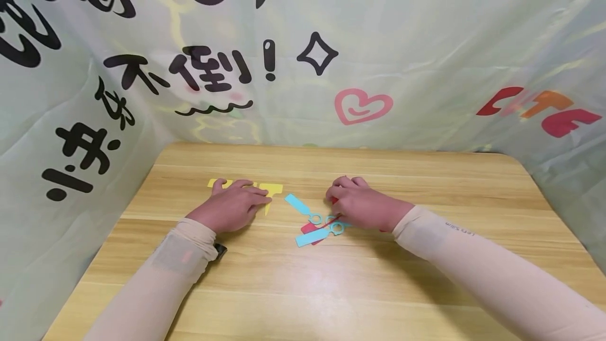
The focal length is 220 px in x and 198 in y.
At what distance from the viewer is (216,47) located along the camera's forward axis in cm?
38.4

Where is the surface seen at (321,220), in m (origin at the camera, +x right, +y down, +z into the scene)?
(0.049, 0.123, 0.494)

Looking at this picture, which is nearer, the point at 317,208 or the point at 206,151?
the point at 317,208

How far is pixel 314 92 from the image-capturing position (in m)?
0.465

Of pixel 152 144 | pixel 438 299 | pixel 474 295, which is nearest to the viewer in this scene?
pixel 474 295

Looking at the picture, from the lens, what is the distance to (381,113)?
1.631 feet

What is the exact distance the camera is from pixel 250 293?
403 millimetres

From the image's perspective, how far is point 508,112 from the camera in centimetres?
49.5

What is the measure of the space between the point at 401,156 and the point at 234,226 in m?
0.485

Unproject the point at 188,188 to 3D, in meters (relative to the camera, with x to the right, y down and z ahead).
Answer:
(-0.274, 0.049, 0.552)

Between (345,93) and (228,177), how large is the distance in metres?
0.355

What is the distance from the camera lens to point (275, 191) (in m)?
0.546

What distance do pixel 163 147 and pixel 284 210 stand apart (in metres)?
0.411

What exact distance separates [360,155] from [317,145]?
12.6cm

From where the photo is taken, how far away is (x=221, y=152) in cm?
62.6

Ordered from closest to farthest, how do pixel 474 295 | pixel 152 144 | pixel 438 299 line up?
pixel 474 295
pixel 438 299
pixel 152 144

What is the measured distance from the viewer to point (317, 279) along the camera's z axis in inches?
16.65

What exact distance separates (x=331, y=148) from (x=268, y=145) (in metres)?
0.183

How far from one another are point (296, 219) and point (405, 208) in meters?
0.231

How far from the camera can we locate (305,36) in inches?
14.43

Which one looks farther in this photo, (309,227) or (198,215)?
(309,227)

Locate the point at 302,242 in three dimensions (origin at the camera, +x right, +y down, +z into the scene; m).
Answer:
(0.007, 0.167, 0.463)
